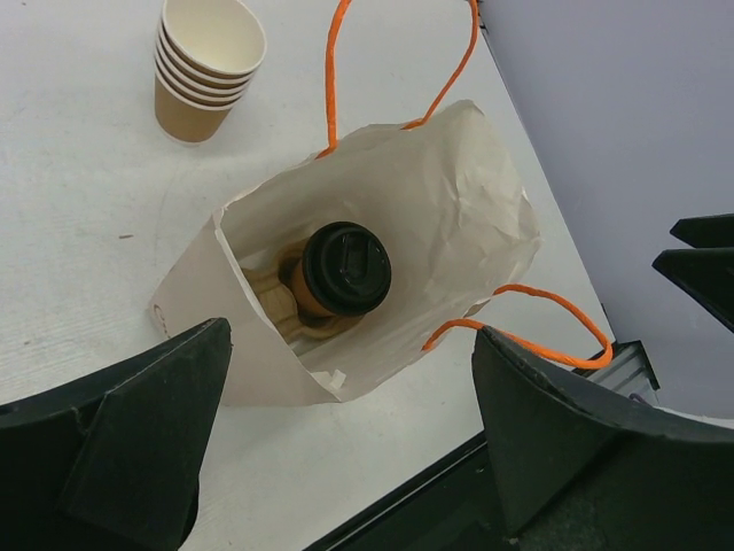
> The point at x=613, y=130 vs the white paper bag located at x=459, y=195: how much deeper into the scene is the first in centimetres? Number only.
41.5
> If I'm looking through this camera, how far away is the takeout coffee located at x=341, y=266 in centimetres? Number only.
40.4
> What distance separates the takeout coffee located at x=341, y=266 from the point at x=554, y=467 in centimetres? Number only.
32.9
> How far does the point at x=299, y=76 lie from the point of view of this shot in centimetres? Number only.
59.8
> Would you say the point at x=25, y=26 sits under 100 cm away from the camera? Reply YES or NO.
YES
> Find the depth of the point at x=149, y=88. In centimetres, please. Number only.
48.7
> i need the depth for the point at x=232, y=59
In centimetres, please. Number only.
38.7
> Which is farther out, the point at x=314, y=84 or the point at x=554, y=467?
point at x=314, y=84
